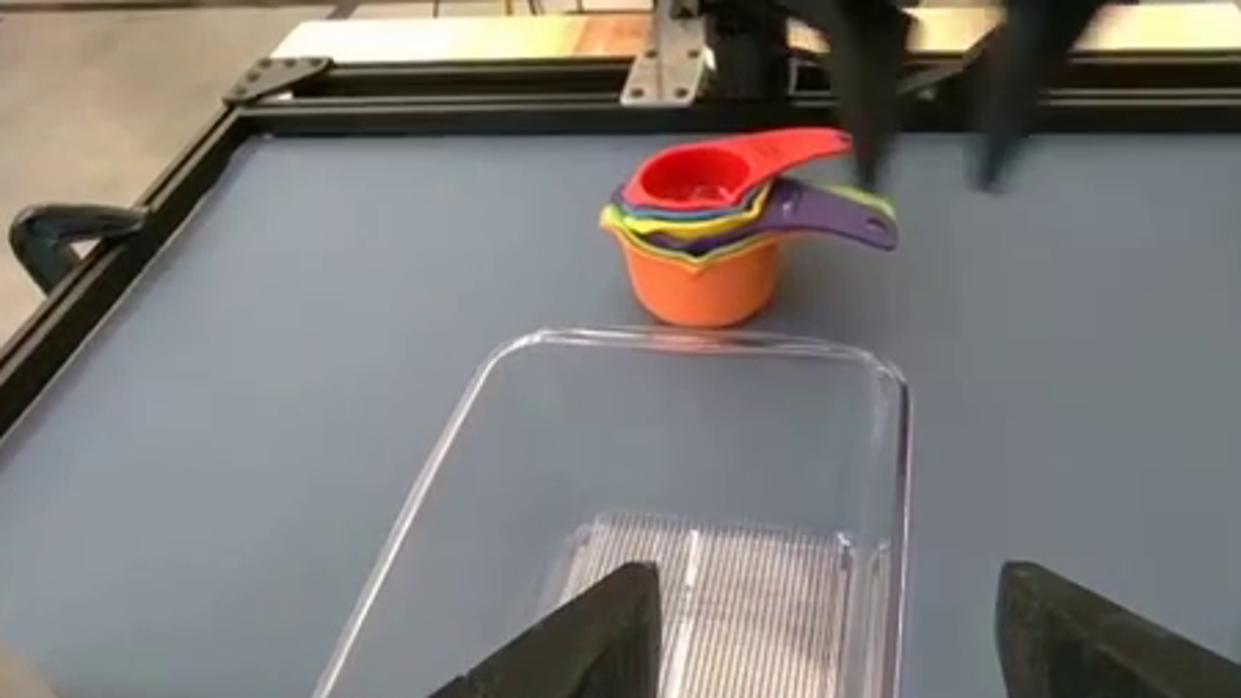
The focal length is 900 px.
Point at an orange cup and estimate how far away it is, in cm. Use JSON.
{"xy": [707, 293], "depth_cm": 44.1}
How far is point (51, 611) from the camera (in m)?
0.384
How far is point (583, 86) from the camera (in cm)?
63.8
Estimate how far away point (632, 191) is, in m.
0.432
